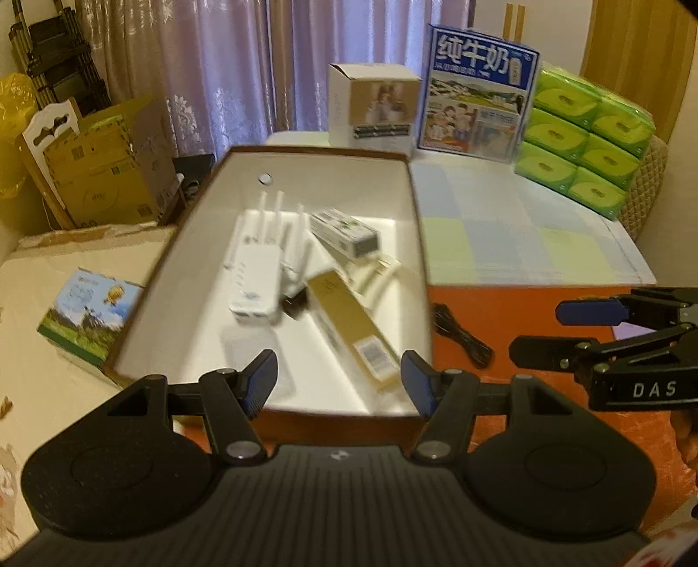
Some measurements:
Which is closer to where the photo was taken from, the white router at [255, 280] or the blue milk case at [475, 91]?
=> the white router
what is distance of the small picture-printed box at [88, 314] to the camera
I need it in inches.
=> 21.2 inches
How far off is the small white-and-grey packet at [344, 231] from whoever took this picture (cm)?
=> 38.6 centimetres
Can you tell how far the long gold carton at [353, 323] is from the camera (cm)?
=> 30.0 centimetres
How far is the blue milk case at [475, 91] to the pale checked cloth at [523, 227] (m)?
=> 0.291 metres
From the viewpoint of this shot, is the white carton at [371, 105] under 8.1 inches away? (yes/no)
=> no
